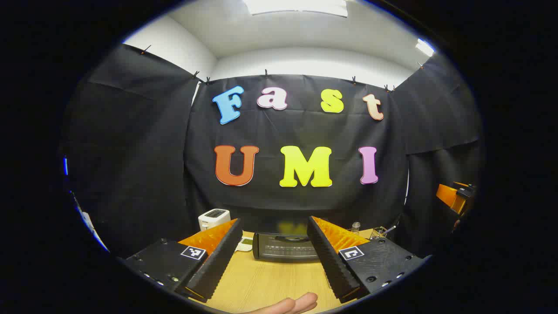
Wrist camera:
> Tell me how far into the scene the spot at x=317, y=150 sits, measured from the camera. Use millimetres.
~894 mm
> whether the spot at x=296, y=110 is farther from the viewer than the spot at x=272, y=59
No
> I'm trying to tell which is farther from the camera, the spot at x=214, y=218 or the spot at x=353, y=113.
The spot at x=353, y=113
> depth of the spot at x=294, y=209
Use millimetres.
~839 mm
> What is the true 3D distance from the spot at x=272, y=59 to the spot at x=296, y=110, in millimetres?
~846 mm
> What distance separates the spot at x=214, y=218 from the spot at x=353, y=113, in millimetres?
~1204 mm
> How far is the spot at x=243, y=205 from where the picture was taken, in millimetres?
~857 mm
